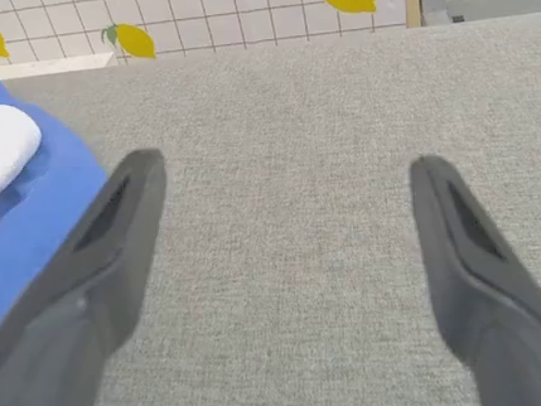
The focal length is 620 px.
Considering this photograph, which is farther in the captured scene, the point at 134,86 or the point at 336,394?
the point at 134,86

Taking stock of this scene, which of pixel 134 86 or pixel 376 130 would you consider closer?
pixel 376 130

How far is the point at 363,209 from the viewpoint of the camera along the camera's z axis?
253 millimetres

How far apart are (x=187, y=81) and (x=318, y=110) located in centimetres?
10.1

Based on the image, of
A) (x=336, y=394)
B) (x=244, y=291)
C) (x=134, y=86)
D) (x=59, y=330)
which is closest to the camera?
(x=59, y=330)

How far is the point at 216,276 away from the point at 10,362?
0.166 meters

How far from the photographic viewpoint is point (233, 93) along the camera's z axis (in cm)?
35.0

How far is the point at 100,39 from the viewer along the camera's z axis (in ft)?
3.110

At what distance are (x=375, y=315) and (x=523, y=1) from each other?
96.8 centimetres

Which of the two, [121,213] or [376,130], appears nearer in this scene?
[121,213]

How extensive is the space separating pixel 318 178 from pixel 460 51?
0.142m

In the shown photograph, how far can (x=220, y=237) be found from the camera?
253 millimetres

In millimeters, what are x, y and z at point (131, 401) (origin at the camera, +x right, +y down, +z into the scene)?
(-44, 62, 207)

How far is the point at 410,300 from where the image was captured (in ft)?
0.717

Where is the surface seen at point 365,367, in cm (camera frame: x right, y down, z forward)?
(2.9, 5.0, 20.3)

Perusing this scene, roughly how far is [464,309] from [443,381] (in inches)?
4.75

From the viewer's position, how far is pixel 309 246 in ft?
0.794

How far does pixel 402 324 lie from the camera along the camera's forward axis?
0.697 feet

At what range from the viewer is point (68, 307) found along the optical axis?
0.264ft

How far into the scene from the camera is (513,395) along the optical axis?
7.4 cm

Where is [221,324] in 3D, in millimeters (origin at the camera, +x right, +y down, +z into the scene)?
(-17, 41, 222)

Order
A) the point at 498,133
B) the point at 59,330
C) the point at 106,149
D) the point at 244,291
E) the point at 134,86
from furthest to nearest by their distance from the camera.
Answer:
1. the point at 134,86
2. the point at 106,149
3. the point at 498,133
4. the point at 244,291
5. the point at 59,330

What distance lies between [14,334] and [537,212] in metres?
0.207
